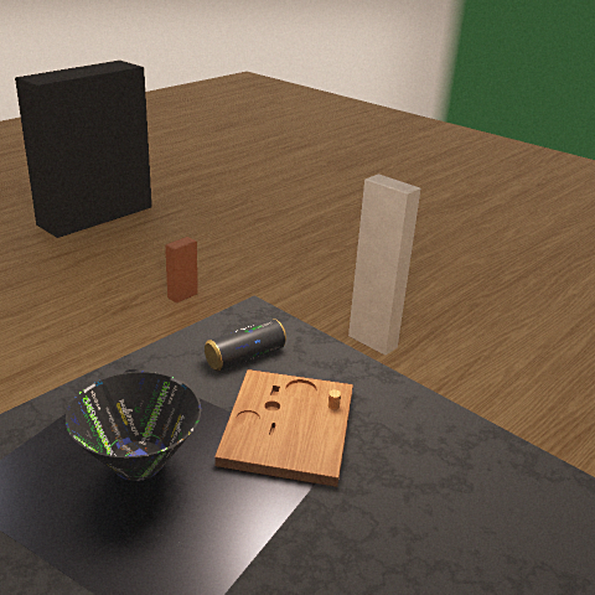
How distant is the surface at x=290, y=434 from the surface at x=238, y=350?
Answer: 19.4 cm
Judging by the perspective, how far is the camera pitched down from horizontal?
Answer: 30 degrees
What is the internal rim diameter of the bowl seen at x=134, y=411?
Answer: 17.1 cm
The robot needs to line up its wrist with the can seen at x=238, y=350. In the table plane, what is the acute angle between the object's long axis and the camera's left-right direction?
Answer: 37 degrees
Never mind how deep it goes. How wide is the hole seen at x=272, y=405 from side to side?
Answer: 2.4 cm
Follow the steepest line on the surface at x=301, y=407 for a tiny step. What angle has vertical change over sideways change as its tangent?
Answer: 0 degrees
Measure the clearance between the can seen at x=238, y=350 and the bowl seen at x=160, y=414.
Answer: 15.0 cm
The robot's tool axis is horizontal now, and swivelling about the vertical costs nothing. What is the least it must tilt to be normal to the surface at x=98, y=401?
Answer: 30 degrees
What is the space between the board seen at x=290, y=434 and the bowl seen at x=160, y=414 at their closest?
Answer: 5.3 cm
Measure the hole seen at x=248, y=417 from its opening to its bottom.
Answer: 0.3 cm
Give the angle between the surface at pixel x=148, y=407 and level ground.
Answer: 59 degrees
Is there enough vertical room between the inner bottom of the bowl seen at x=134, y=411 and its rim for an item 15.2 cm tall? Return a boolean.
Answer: False
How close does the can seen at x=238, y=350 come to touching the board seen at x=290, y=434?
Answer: 2.5 cm
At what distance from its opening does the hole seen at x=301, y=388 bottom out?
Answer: 0.6 cm
